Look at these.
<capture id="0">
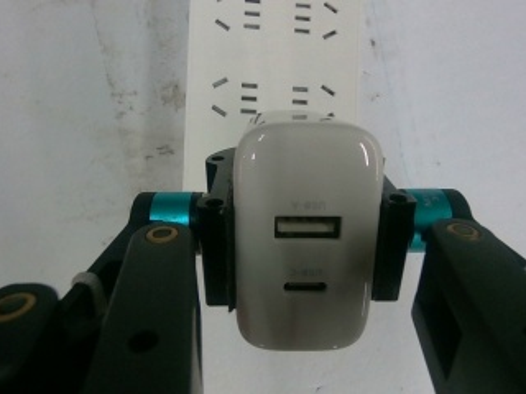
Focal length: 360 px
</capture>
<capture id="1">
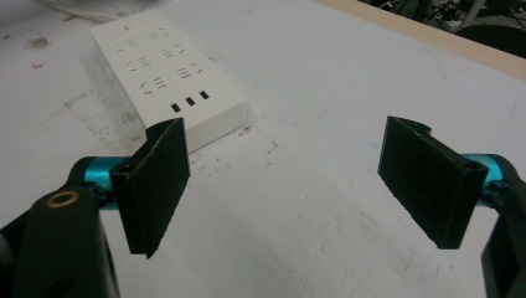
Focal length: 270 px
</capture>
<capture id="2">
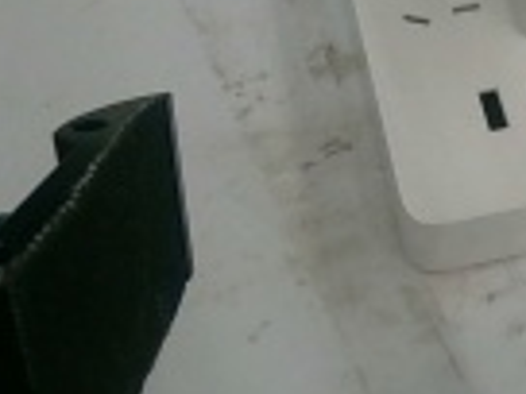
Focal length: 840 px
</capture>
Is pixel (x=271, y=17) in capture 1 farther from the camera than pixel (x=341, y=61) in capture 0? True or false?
true
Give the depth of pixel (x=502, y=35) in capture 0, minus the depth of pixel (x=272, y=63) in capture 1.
-0.097 metres
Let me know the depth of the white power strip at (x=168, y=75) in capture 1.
roughly 0.259 metres
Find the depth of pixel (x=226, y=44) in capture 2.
roughly 0.271 metres
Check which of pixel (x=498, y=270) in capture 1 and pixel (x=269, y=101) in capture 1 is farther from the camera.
pixel (x=269, y=101) in capture 1
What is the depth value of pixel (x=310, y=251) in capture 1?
roughly 0.186 metres
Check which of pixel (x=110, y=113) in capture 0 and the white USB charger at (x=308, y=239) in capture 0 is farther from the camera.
pixel (x=110, y=113) in capture 0
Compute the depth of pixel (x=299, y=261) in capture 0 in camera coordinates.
roughly 0.090 metres
